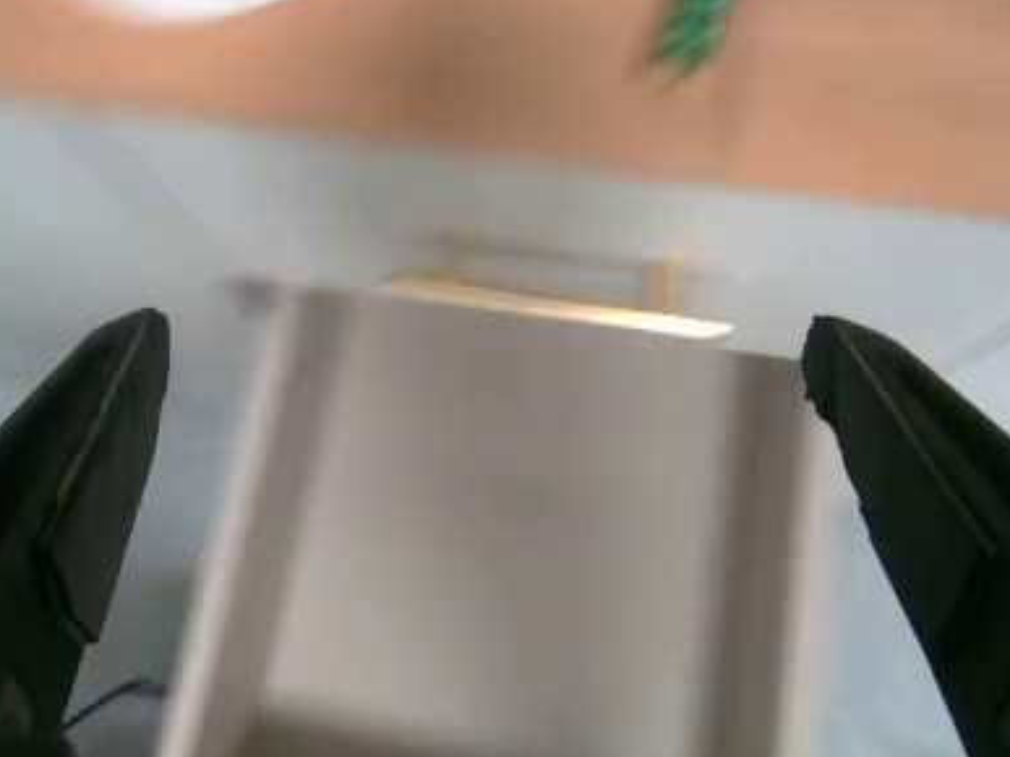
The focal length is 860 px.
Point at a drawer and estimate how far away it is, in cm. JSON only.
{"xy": [505, 617], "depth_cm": 60.3}
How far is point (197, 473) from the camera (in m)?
1.013
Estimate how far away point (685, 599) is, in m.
0.587
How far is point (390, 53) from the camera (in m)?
0.274
